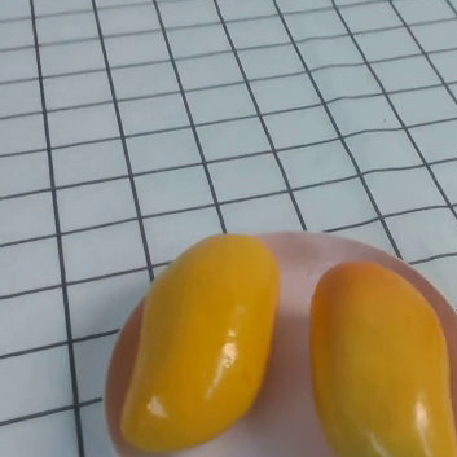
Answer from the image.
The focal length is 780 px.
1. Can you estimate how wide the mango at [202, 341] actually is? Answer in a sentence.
A gripper closing on the mango at [202, 341] needs an opening of about 0.061 meters.
